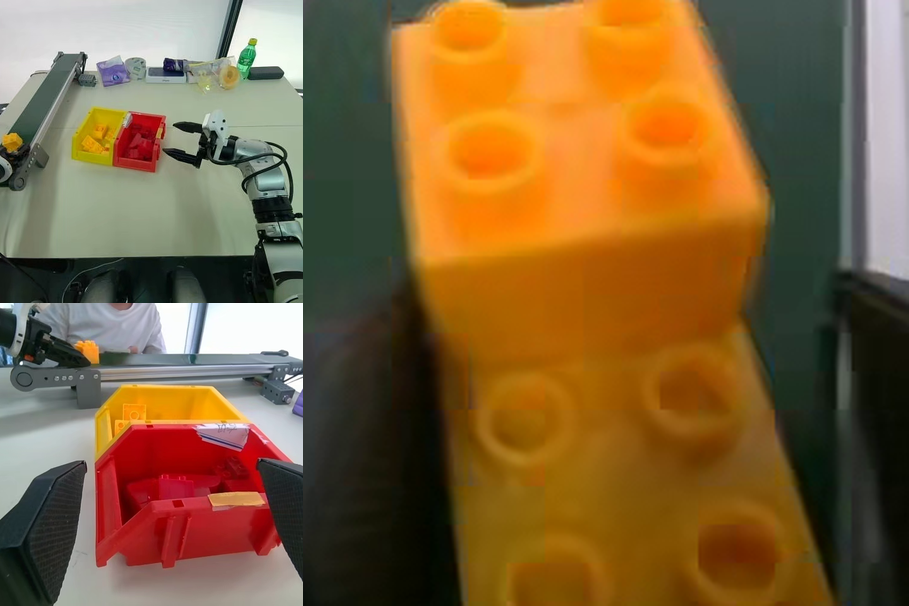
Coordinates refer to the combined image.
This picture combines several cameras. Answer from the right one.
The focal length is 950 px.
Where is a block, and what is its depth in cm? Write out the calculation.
Position in the image: (593, 339)
Opposite edges: (404, 193), (746, 148)
Span in pixels = √((746 − 404)² + (193 − 148)²) = 345 px
Real span ≈ 3.2 cm
Distance = focal length × real span / span in pixels = 950 × 3.2 / 345 = 8.8 cm
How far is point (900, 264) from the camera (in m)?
0.107
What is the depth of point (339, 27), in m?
0.139
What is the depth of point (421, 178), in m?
0.090
